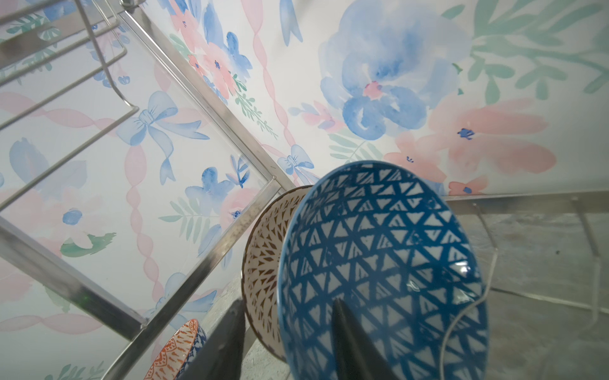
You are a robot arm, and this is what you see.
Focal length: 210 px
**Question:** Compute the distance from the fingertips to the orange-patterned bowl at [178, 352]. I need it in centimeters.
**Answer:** Approximately 38.3 cm.

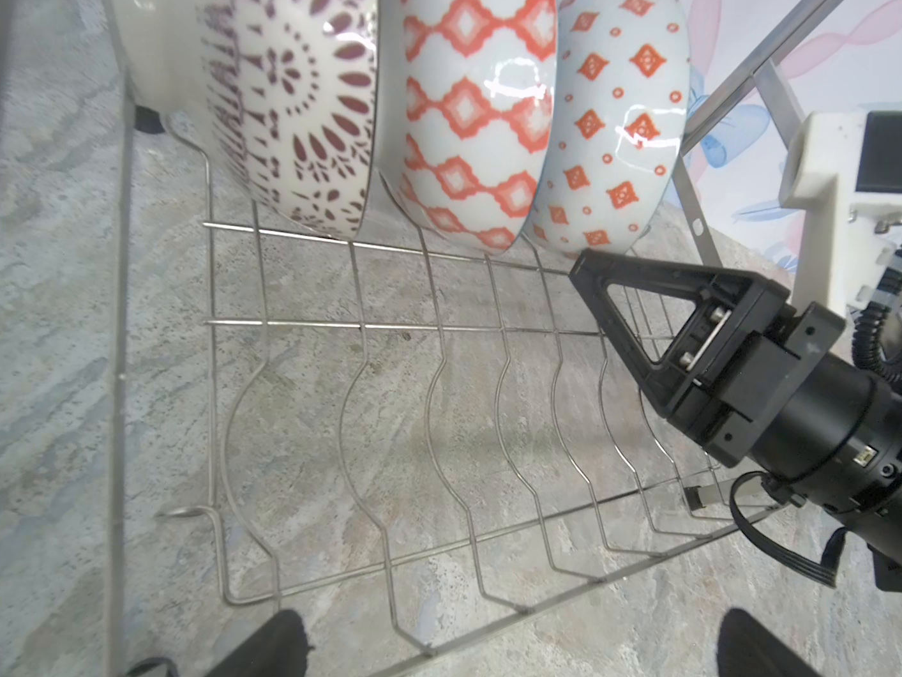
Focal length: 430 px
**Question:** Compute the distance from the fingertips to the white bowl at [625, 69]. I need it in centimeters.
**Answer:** Approximately 18.0 cm.

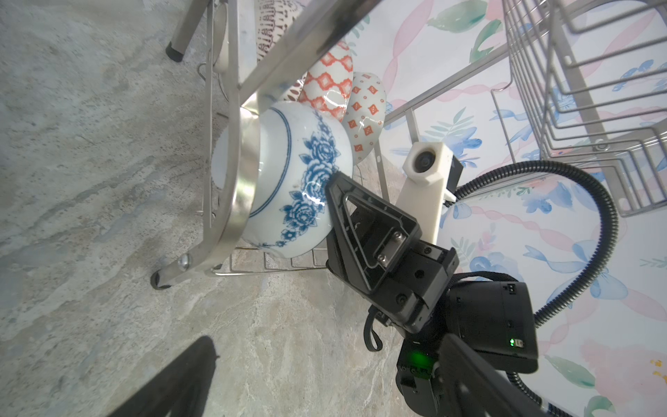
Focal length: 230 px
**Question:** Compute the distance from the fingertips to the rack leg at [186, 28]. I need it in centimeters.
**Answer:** Approximately 29.7 cm.

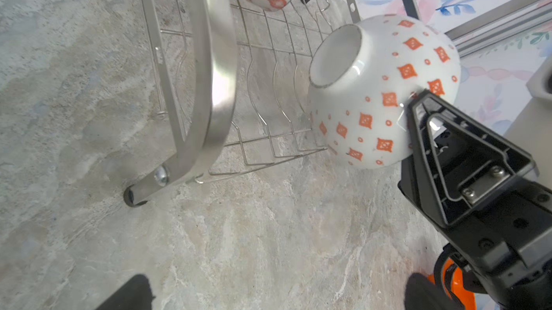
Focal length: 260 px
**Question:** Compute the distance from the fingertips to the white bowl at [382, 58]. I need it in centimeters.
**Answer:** Approximately 13.6 cm.

